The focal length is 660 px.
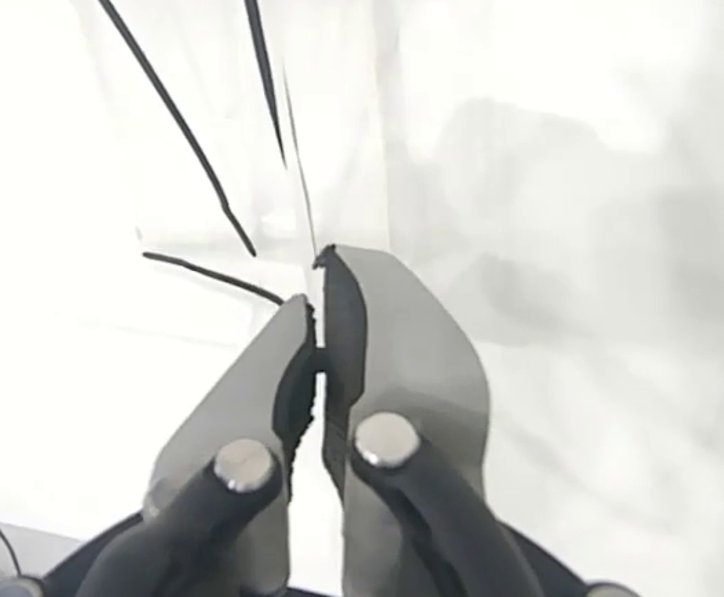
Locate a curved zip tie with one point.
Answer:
(211,274)

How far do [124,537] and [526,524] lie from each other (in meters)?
0.14

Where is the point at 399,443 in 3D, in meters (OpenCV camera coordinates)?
(0.005, 0.020, 0.086)

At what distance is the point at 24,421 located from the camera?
0.28m

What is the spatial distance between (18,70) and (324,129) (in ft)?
0.34

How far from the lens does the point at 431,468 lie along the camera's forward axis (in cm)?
8.4

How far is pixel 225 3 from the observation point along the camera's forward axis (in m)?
0.15

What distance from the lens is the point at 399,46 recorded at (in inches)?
5.53

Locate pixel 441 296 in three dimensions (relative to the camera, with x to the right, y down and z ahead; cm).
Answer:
(2.1, 0.0, 16.5)

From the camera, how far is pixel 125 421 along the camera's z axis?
0.25 m

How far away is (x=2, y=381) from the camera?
276 mm

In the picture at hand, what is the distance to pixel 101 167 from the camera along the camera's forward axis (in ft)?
0.63

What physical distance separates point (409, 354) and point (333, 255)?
3.2 cm

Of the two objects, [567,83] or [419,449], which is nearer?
[419,449]

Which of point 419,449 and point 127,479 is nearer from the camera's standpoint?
point 419,449

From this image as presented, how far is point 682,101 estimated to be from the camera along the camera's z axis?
0.13 meters

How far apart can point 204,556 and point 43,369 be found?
21.5 cm

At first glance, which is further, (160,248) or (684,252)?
(160,248)
